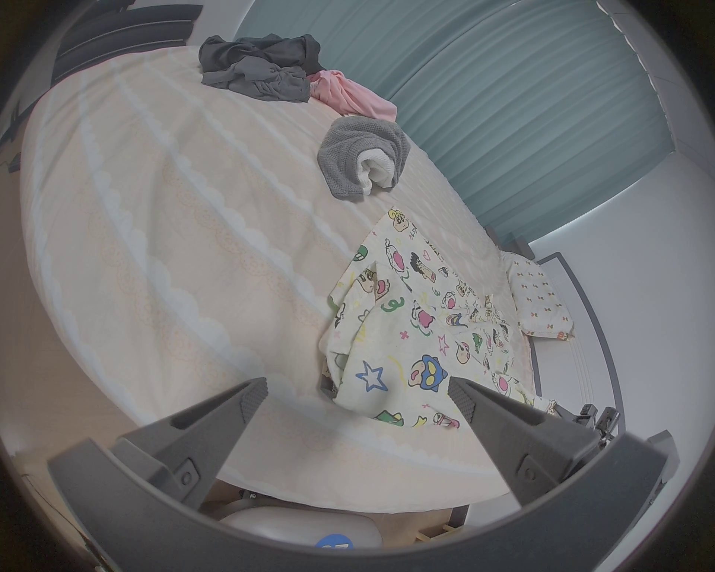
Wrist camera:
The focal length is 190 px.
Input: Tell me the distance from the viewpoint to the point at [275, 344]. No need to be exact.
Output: Approximately 13 centimeters
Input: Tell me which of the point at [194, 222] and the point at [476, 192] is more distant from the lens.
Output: The point at [476, 192]
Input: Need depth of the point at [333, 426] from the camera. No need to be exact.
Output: Approximately 13 centimeters
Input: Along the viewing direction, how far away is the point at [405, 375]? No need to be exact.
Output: Approximately 15 centimeters
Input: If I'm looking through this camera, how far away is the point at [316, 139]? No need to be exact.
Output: Approximately 28 centimeters
